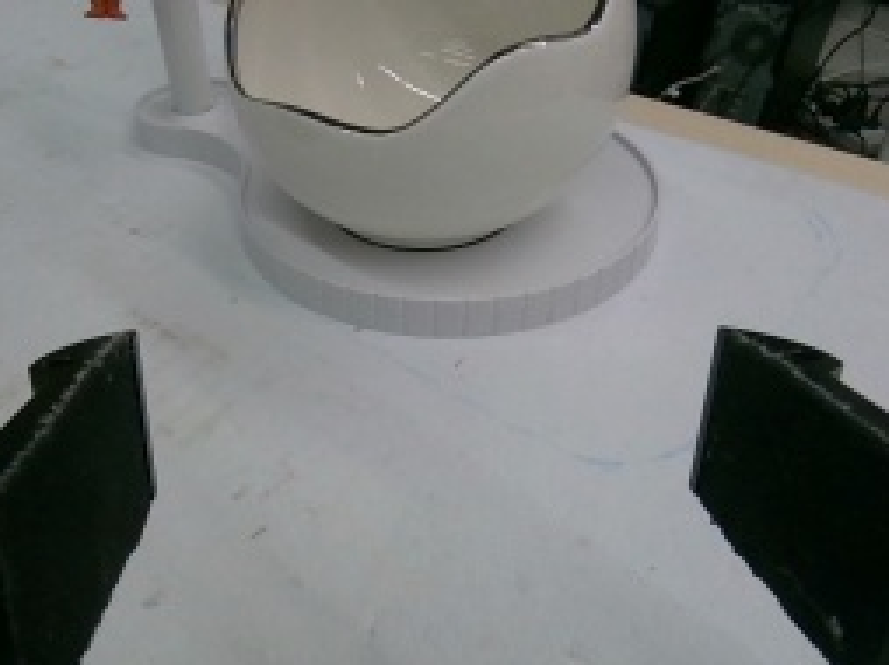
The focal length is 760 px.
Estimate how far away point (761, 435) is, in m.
0.096
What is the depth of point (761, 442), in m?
0.096
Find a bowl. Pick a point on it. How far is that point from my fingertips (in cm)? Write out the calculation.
Where the fingertips would meet: pixel (423, 463), depth ≈ 11.2 cm
Bowl: pixel (442, 127), depth ≈ 21.0 cm
Forward = object depth - fingertip depth = 21.0 - 11.2 = 9.8 cm
Right of the fingertips ≈ 1.3 cm
Down from the fingertips ≈ -8.7 cm
Straight-line distance = √(forward² + right² + down²) = √(9.8² + 1.3² + (-8.7)²) = 13.2 cm
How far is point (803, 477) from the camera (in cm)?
8.9
